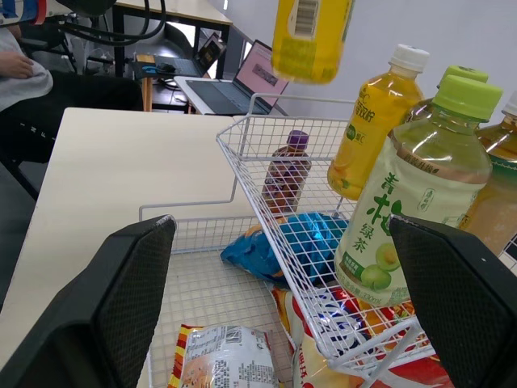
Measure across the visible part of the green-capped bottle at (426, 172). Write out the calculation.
Physical span ≈ 14.6 cm
Opposite edges: (349, 290), (486, 84)
Span in the image = sqrt((486 - 349)^2 + (290 - 84)^2) = 247 px
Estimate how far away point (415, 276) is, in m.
0.09
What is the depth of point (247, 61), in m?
1.34
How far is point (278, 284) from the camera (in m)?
0.36
